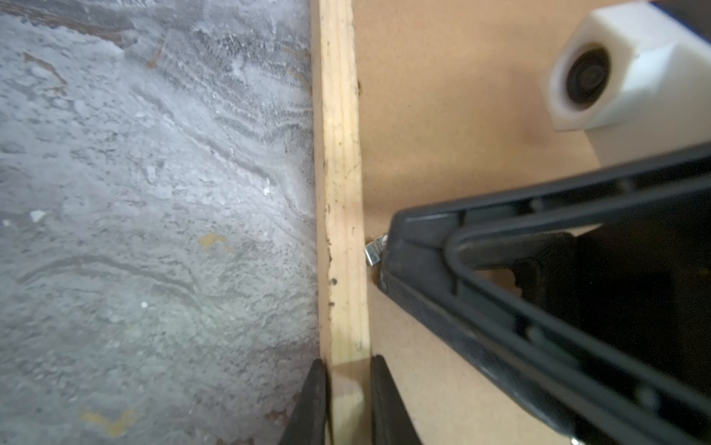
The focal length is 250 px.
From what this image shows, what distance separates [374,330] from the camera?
0.10 m

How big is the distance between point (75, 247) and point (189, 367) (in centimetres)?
5.4

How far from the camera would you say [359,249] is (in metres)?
0.09

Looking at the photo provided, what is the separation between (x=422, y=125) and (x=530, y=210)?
73mm

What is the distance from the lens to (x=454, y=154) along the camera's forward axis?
120 mm

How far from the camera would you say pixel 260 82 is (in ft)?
0.35

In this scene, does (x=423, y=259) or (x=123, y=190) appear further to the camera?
(x=123, y=190)

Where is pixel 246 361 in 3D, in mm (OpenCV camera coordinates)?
(-39, 47, 95)

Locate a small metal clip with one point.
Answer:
(374, 251)

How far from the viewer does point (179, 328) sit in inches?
3.54

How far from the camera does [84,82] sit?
88 mm

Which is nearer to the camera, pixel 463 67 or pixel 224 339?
pixel 224 339

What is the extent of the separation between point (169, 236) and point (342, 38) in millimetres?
95

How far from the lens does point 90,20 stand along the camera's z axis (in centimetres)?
9.0

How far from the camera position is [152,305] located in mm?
88

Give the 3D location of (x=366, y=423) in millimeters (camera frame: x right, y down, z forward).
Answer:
(6, 61, 84)

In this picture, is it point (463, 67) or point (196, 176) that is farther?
point (463, 67)

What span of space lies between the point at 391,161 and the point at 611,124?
86mm
